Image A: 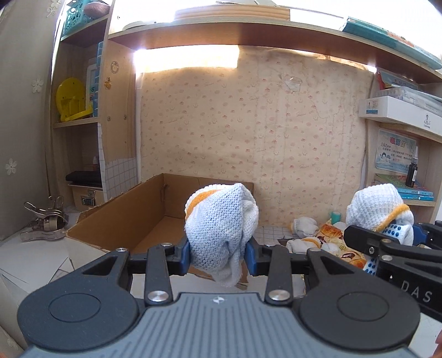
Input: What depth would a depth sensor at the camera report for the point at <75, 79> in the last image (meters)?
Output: Somewhere near 0.405 m.
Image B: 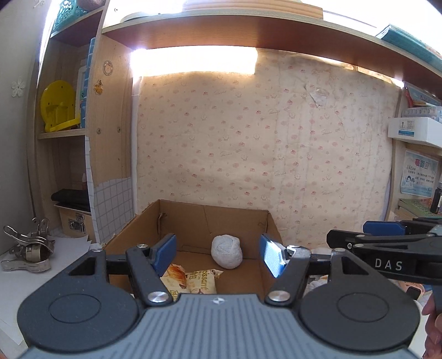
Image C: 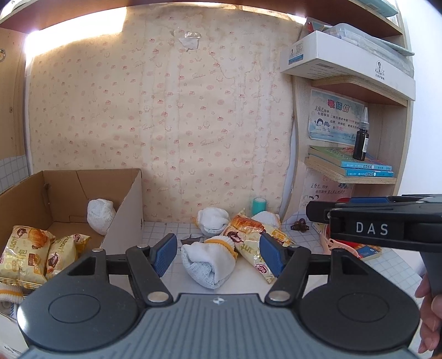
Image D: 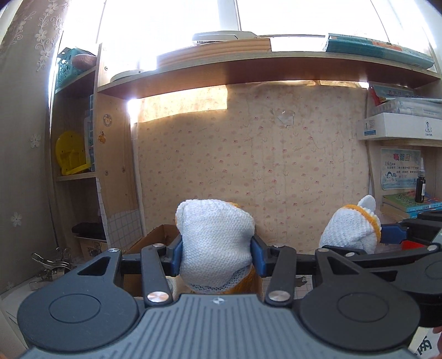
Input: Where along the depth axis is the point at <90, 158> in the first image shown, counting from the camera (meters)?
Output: 0.527 m or so.
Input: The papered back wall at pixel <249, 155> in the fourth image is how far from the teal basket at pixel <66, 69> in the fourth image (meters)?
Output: Somewhere around 0.523 m.
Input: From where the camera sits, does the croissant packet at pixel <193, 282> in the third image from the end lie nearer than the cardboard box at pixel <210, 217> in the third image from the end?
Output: Yes
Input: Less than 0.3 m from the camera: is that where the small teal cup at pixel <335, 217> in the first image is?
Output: No
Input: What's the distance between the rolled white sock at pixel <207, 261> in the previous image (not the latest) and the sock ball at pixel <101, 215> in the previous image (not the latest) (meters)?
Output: 0.199 m or so.
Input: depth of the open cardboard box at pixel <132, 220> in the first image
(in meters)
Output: 0.365 m from the camera.
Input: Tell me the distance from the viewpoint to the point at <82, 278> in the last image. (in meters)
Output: Around 0.061 m.
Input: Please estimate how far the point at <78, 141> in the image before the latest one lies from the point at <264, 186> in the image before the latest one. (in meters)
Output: They're about 0.377 m apart.
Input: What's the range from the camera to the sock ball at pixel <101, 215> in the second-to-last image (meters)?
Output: Somewhere near 0.305 m.
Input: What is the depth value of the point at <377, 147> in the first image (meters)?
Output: 0.369 m or so.
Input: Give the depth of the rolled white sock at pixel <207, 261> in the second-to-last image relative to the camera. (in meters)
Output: 0.243 m from the camera.
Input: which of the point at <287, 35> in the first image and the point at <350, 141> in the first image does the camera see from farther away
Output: The point at <350, 141> in the first image is further.
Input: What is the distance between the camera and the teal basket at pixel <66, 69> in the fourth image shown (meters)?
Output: 0.358 m.
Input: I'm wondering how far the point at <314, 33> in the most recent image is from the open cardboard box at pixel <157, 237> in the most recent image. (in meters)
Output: Straight line: 0.606 m.
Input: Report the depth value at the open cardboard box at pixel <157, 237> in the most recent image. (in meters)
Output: The depth is 0.440 m.
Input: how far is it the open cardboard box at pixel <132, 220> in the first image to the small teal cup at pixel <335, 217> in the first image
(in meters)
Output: Around 0.455 m.
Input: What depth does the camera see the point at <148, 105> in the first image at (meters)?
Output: 0.465 m from the camera.
